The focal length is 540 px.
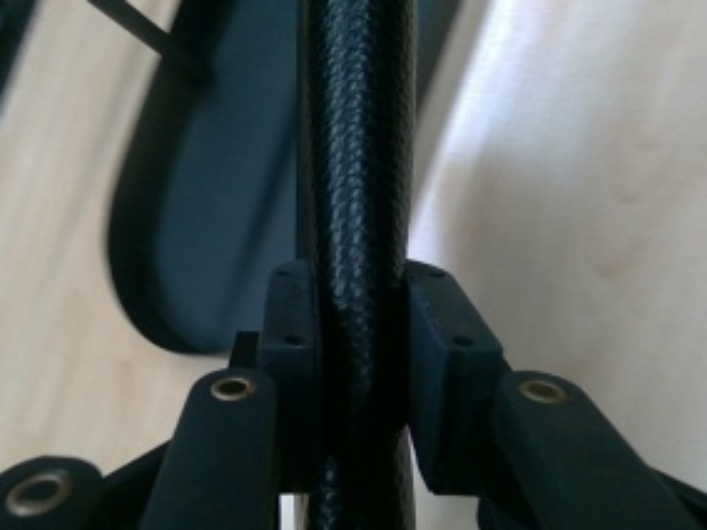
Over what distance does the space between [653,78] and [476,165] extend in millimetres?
71

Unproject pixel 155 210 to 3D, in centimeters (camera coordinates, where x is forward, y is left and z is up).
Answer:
(31.1, 11.7, 3.2)

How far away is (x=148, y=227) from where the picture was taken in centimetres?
30.8

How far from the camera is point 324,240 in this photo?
0.10m

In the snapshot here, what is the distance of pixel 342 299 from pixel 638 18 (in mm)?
200

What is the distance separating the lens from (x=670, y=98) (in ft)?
0.70

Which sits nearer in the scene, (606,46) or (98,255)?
(606,46)

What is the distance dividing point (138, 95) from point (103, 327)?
15.4 centimetres

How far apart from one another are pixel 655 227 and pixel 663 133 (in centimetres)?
3.6

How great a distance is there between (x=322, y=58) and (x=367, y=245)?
1.38 inches

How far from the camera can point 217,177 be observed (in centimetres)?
29.8

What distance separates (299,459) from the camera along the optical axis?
8.2 cm

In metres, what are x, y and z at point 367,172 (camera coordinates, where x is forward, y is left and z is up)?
(0.096, -0.002, 0.016)

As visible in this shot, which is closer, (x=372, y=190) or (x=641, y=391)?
(x=372, y=190)

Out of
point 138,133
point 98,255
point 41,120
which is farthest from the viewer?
point 41,120

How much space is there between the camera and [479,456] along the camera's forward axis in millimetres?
81

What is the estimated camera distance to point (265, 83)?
0.30 m

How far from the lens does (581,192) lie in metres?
0.22

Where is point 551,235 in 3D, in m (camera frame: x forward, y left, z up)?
(0.221, -0.077, 0.012)

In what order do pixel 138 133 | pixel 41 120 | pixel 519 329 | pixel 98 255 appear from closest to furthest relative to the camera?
1. pixel 519 329
2. pixel 138 133
3. pixel 98 255
4. pixel 41 120

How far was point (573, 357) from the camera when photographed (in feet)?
0.69

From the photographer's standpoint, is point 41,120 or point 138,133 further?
point 41,120

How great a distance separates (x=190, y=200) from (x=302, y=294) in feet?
0.75
